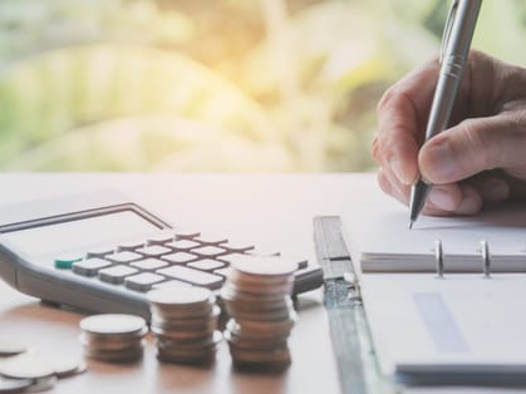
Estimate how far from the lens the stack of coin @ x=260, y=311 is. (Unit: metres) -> Maybe 0.523 m.
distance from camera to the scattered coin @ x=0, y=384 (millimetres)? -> Maybe 512 mm.
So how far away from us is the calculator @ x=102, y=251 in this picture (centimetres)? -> 62.1 cm.
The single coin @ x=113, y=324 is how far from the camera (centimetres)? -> 54.6 cm.
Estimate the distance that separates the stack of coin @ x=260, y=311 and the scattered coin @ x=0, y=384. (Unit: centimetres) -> My estimate is 9.1 cm.
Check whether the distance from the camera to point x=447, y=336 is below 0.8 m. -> yes
